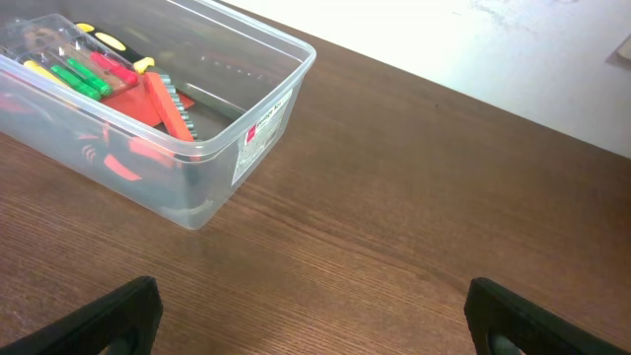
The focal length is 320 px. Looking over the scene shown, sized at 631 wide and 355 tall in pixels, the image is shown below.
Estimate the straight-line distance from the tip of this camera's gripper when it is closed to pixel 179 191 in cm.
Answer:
14.7

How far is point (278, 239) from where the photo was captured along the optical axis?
0.870ft

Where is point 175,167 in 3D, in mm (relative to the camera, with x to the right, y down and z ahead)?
(-80, -5, 188)

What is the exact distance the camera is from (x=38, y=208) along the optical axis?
0.229 m

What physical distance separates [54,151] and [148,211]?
0.086 metres

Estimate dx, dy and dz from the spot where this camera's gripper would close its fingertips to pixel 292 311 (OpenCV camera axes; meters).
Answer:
(-0.014, 0.061, 0.132)

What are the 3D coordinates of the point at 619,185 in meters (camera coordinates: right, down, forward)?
(0.482, 0.015, 0.497)

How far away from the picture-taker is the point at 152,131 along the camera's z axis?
176mm

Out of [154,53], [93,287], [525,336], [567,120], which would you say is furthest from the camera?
[567,120]

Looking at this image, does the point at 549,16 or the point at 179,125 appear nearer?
the point at 179,125

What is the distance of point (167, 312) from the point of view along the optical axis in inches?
8.06

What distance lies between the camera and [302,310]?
22.9 cm

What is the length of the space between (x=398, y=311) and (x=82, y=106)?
25.4cm

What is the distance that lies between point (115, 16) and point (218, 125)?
17.9 centimetres

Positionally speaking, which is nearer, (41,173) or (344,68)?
(41,173)

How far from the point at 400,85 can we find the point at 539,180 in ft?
0.819

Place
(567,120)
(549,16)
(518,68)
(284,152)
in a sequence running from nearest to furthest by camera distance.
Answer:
(284,152), (549,16), (518,68), (567,120)

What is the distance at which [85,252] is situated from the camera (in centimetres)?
21.6

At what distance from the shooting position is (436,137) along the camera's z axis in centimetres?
44.6

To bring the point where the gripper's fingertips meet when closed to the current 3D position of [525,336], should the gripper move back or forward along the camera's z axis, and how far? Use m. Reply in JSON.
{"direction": "back", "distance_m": 0.025}

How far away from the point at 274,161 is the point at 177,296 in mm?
158

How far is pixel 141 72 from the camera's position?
0.345 meters

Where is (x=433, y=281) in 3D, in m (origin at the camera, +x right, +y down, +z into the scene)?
(0.105, 0.091, 0.276)

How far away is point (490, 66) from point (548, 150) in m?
0.169

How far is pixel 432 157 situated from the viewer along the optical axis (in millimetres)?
410

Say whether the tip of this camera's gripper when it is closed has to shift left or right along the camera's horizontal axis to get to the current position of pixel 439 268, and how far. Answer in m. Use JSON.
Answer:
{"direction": "right", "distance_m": 0.115}

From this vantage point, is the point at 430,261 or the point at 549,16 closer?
the point at 430,261
